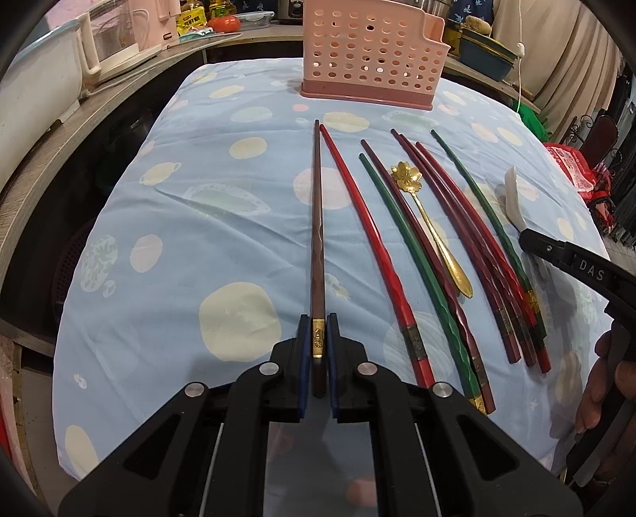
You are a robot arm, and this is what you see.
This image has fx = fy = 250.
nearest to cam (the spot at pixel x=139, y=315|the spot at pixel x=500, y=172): The spot at pixel x=139, y=315
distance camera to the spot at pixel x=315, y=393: 108 mm
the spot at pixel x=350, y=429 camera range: 99 mm
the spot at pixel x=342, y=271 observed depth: 142 mm
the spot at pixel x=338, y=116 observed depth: 235 mm
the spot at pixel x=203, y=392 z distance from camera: 61 mm
